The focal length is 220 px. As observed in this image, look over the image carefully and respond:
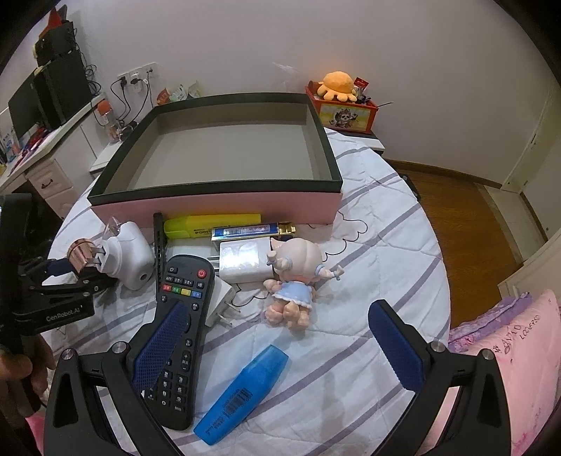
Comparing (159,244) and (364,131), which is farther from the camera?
(364,131)

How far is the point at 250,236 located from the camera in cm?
20.0

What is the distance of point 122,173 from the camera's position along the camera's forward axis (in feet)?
0.788

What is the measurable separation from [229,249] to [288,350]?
101 mm

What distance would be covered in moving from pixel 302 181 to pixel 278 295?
98 millimetres

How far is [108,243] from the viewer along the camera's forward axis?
0.151 m

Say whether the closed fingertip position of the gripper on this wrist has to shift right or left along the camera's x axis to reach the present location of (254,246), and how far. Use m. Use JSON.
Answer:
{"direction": "left", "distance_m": 0.021}

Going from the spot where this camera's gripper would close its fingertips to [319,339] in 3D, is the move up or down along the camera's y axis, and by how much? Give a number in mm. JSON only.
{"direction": "down", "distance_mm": 45}

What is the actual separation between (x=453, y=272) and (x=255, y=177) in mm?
1336

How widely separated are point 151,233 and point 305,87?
42.18 inches

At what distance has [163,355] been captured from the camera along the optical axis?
0.076m

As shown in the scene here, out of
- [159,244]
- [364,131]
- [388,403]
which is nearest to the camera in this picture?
[388,403]

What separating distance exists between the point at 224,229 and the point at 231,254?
2.9 cm

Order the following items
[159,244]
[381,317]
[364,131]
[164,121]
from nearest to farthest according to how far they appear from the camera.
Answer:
[381,317] → [159,244] → [164,121] → [364,131]

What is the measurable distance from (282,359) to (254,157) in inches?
9.89

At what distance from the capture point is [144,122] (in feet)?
0.899

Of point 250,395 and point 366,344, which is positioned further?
point 366,344

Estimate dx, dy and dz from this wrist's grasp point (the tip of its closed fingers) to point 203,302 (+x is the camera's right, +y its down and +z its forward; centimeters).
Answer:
(-5.6, 1.1, 2.4)

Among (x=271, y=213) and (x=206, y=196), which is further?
(x=271, y=213)

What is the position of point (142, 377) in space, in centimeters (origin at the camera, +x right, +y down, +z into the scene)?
(-5.1, 5.1, 5.7)

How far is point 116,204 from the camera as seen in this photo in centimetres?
18.7

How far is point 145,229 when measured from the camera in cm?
22.1

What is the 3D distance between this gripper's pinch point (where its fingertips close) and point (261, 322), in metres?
0.056

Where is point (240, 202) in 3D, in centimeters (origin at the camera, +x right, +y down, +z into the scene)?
(-3.4, -3.6, 19.8)

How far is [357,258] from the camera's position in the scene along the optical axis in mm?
205

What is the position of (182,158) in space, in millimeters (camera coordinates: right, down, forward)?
(-142, -124, 288)

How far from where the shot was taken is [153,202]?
19.0 cm
